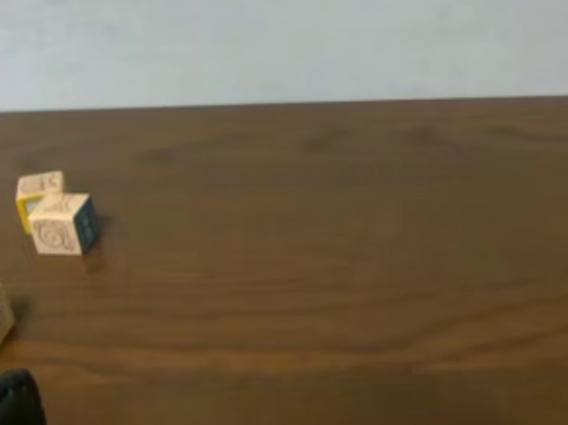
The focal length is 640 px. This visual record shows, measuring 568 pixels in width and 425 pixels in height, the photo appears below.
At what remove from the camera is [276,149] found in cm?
52.7

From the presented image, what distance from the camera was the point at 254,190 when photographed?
47.3 centimetres

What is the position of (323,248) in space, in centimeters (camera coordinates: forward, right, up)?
(40.5, 2.6, -2.3)

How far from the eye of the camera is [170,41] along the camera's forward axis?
0.588 metres

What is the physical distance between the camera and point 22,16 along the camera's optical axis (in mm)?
584

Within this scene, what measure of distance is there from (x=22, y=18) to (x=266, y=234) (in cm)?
33.4

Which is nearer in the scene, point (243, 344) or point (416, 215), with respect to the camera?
point (243, 344)

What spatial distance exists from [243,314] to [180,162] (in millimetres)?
194

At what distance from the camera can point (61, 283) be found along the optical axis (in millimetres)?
392

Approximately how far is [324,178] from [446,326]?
6.98 inches

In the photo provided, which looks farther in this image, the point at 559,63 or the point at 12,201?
the point at 559,63

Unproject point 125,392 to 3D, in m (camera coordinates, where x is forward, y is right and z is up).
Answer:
(0.316, -0.075, -0.087)

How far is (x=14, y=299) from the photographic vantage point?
1.255 feet

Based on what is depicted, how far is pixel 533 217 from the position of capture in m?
0.420

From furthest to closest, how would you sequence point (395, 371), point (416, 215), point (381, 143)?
point (381, 143), point (416, 215), point (395, 371)

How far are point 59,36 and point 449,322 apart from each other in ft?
1.462

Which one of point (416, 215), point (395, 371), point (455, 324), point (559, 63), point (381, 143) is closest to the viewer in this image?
point (395, 371)

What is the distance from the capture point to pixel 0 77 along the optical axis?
617 millimetres

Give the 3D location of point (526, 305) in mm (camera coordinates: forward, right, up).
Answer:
(348, 137, -52)

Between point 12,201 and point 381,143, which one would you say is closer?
point 12,201

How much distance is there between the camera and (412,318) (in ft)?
1.132

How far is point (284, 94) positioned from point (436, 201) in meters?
0.225

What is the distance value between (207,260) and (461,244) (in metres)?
0.161
